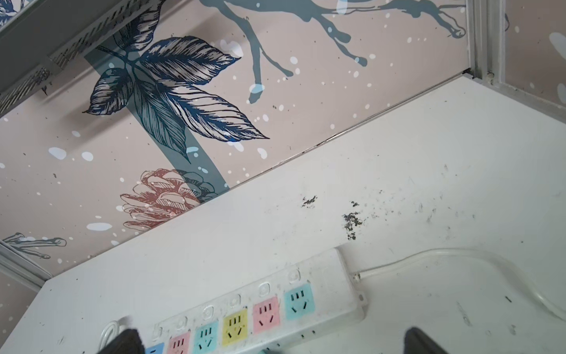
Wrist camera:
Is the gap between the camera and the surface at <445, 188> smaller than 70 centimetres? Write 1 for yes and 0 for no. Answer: 1
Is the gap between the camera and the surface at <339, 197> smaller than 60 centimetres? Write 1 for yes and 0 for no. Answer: 1
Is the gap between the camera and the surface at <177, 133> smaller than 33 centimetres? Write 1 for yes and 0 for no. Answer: 0
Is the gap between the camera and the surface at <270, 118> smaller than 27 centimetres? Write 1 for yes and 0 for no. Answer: 0
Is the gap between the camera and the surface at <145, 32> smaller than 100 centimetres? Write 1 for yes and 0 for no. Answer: 1
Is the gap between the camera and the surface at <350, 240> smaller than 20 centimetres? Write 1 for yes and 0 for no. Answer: 0
